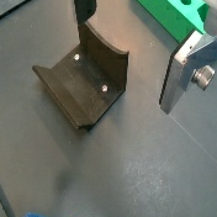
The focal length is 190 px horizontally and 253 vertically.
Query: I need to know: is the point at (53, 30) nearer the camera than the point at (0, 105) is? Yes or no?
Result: No.
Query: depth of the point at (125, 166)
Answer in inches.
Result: 11 in.
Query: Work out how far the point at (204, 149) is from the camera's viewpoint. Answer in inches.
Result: 12 in.
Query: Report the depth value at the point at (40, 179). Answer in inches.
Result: 11 in.
